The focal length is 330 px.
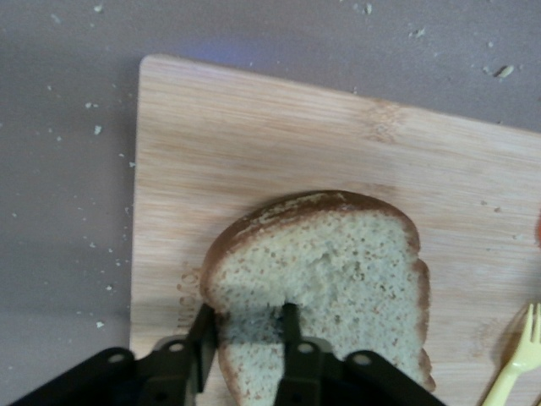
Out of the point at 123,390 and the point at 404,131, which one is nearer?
the point at 123,390

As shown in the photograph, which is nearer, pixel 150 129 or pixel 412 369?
pixel 150 129

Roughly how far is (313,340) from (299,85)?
0.330ft

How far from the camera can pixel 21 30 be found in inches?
4.68

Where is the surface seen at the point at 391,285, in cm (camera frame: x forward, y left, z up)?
(15.4, -5.6, -3.8)

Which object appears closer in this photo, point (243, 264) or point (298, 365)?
point (298, 365)

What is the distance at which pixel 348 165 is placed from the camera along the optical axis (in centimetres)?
14.5

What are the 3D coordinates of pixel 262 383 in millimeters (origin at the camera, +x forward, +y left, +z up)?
(177, 6, -98)

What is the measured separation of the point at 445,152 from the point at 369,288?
0.072 meters

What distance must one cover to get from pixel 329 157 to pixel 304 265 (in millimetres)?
48

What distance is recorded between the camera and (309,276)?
0.146 meters

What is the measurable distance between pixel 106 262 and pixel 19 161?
0.058 meters

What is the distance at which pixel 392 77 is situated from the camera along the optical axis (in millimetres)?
145

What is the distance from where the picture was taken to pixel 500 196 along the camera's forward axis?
0.164 metres

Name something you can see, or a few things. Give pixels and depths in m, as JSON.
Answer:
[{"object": "wooden cutting board", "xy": [254, 135], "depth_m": 0.134}]

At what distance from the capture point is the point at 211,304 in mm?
146

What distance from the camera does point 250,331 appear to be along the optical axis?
152 mm

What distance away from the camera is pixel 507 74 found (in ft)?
0.500
